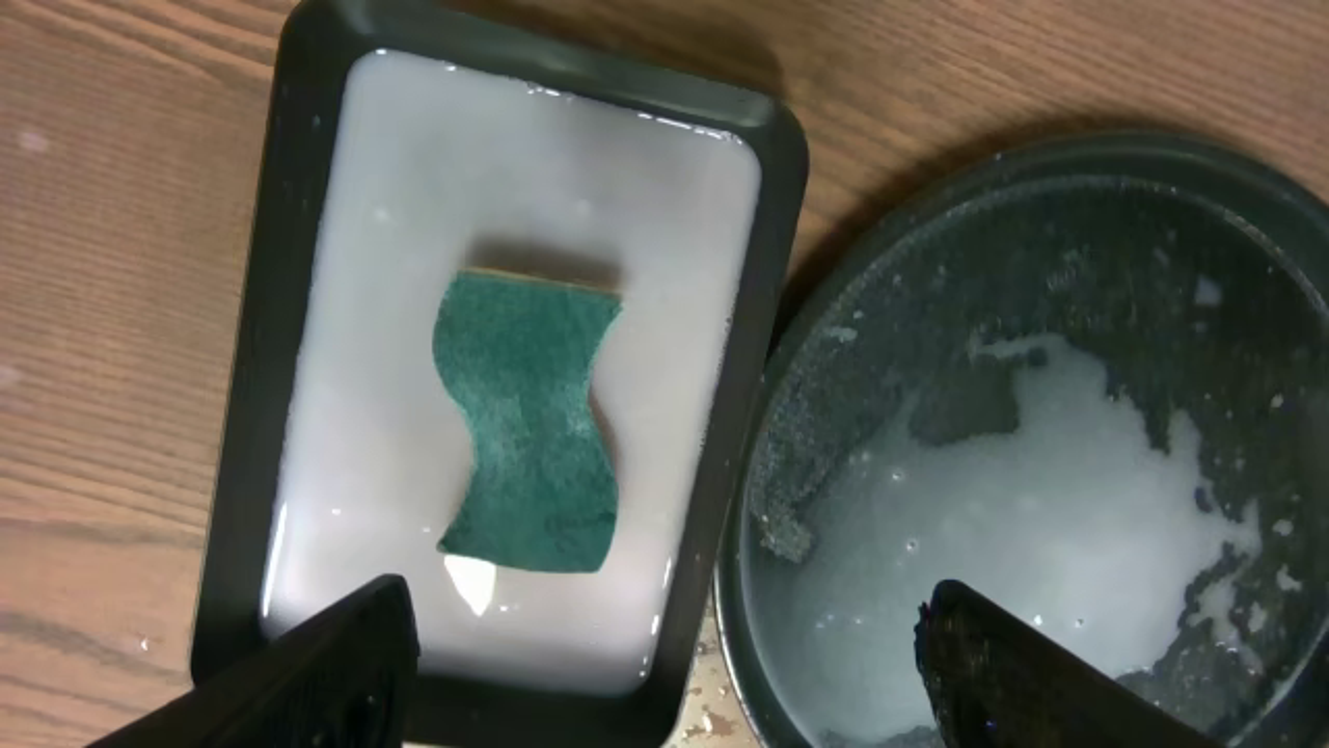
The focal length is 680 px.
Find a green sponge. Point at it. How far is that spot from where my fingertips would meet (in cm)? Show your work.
Where the fingertips would meet: pixel (664, 614), depth ≈ 9.5 cm
Green sponge: pixel (520, 329), depth ≈ 25.4 cm
Ahead = object depth - fingertip depth = 25.4 - 9.5 = 15.9 cm
Right of the fingertips ≈ -5.6 cm
Down from the fingertips ≈ -5.1 cm
Distance = √(ahead² + right² + down²) = √(15.9² + (-5.6)² + (-5.1)²) = 17.6 cm
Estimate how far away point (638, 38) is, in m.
0.276
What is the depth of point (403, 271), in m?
0.273
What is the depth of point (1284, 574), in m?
0.346
